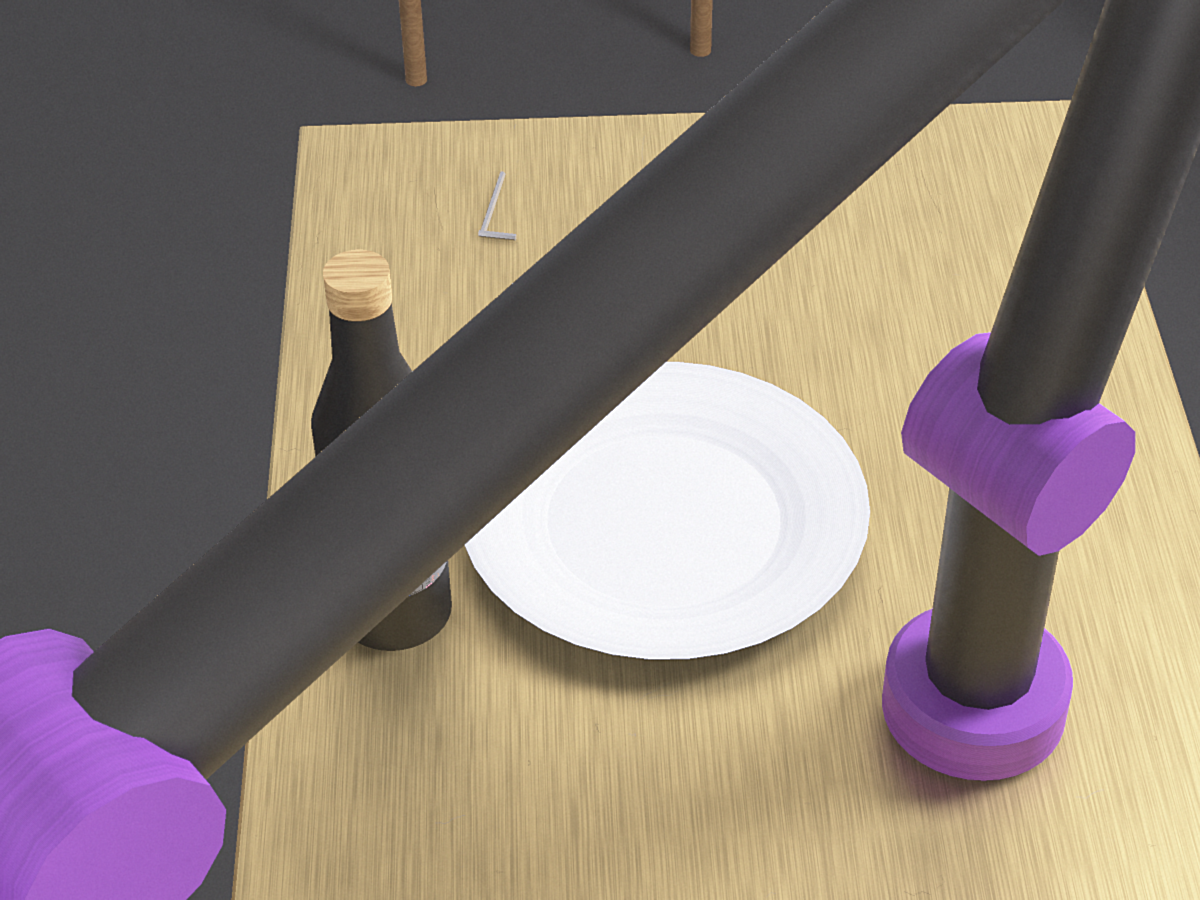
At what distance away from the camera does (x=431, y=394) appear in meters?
0.710

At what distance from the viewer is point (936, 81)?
751mm

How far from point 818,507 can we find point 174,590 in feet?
1.896

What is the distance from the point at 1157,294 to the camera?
8.711ft

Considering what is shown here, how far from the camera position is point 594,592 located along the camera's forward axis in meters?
1.187

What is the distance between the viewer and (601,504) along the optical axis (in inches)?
48.54

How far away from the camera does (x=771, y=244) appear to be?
2.423 ft

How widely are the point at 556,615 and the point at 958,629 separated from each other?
216mm

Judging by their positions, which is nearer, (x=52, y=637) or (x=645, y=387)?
(x=52, y=637)

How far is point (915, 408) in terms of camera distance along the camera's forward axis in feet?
3.261

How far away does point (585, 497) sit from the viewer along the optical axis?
1237 millimetres

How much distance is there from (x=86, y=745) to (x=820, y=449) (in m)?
0.646

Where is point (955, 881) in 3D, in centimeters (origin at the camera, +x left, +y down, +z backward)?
(-16.7, 20.3, -106.3)

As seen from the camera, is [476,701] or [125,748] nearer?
[125,748]

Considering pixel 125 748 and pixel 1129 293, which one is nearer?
pixel 125 748

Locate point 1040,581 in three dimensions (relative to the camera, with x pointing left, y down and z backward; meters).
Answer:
(-0.201, 0.060, -1.034)

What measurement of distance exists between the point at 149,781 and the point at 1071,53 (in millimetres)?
2534
